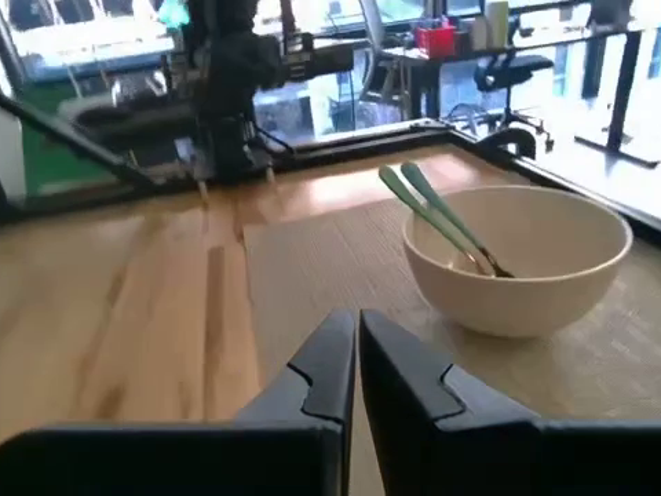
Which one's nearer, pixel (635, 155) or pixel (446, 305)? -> pixel (446, 305)
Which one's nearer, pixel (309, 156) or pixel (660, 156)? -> pixel (309, 156)
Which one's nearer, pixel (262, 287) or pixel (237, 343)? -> pixel (237, 343)
